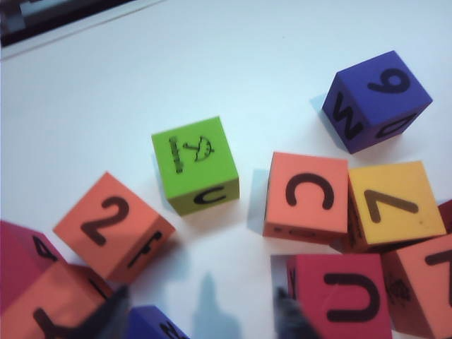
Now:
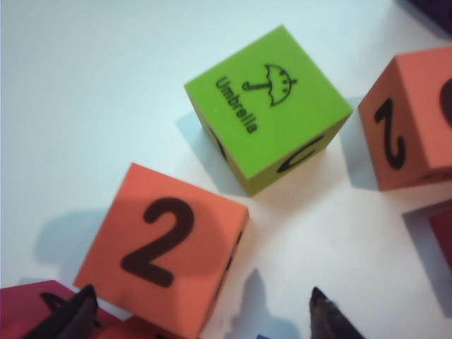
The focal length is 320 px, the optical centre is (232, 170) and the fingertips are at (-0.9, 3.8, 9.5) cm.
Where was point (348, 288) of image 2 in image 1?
[218, 291]
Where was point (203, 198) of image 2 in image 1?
[137, 203]
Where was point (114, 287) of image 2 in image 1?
[73, 238]
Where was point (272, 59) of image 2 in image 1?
[205, 134]
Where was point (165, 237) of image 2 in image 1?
[109, 218]
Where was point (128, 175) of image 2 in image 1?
[102, 178]
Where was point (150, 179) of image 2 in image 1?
[112, 184]
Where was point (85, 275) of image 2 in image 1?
[59, 227]
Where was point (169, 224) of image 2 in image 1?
[114, 212]
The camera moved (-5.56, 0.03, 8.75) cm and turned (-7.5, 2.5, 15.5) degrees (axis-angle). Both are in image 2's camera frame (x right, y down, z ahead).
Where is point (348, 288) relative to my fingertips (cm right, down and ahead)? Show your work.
Same point in image 1: (218, 291)
Lens distortion: small
With the camera's turn undone = (218, 291) rotated by (7.5, -2.5, -15.5) degrees = (231, 247)
Disparity in x = 231 - 348 = -117 px
Pixels from centre = 231 - 232 = -1 px
Depth = (focal length * move right - pixels from centre * move ahead) / disparity = (320 * (-5.56) - (-1) * 8.75) / (-117) = (-1779.2 - (-8.75)) / (-117) = -1770.45 / (-117) = 15.1 cm
Right of the camera = (x - centre x) * depth / focal length = (348 - 232) * 15.1 / 320 = 5.5 cm
Down from the camera = (y - centre y) * depth / focal length = (288 - 170) * 15.1 / 320 = 5.6 cm
From the fingertips = (right, down, depth) - fingertips = (5.5, 5.6, 15.1) - (-0.9, 3.8, 9.5) = (6.4, 1.8, 5.6) cm
Is that point where the fingertips would close? no
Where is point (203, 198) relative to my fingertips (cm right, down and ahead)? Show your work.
Same point in image 1: (137, 203)
Lens distortion: small
With the camera's turn undone = (137, 203) rotated by (7.5, -2.5, -15.5) degrees = (130, 188)
Disparity in x = 130 - 203 = -73 px
Pixels from centre = 130 - 232 = -102 px
Depth = (focal length * move right - pixels from centre * move ahead) / disparity = (320 * (-5.56) - (-102) * 8.75) / (-73) = (-1779.2 - (-892.5)) / (-73) = -886.7 / (-73) = 12.1 cm
Right of the camera = (x - centre x) * depth / focal length = (203 - 232) * 12.1 / 320 = -1.1 cm
Down from the camera = (y - centre y) * depth / focal length = (198 - 170) * 12.1 / 320 = 1.1 cm
From the fingertips = (right, down, depth) - fingertips = (-1.1, 1.1, 12.1) - (-0.9, 3.8, 9.5) = (-0.2, -2.7, 2.6) cm
Is that point where the fingertips would close? no
